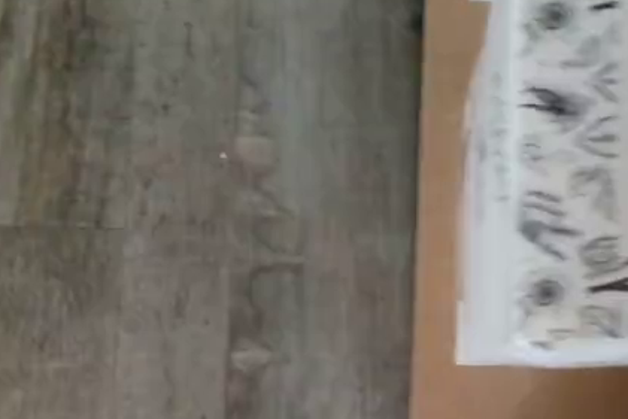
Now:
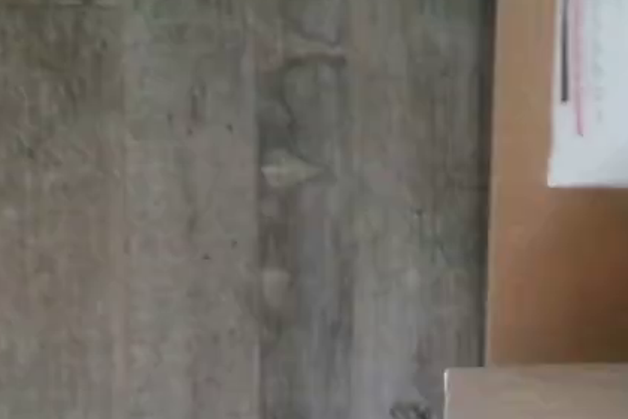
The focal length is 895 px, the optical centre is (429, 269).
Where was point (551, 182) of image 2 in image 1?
[457, 361]
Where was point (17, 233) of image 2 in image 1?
[21, 411]
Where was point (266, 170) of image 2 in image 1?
[234, 356]
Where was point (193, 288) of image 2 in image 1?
out of view
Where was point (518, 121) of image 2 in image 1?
[433, 316]
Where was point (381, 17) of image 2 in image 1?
[332, 235]
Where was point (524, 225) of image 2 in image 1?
[439, 398]
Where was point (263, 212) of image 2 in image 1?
[230, 392]
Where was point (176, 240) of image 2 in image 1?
[155, 416]
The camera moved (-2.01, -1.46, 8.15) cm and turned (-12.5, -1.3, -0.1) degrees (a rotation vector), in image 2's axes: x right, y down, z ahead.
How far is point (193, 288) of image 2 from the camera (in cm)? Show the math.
Match in image 1: out of view, so can't triangulate
Depth by eye ≈ 38.3 cm
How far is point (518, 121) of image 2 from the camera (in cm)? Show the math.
Match in image 1: (433, 316)
Lens distortion: small
Without the rotation = (433, 316) rotated by (12.5, 1.3, 0.1) degrees = (454, 119)
Disparity in x = 454 - 518 = -64 px
Pixels from centre = 454 - 429 = 25 px
Depth = (focal length · move right - pixels from centre · move ahead) / disparity = (895 · (-2.01) - 25 · 8.15) / (-64) = (-1798.95 - 203.75) / (-64) = -2002.7 / (-64) = 31.3 cm
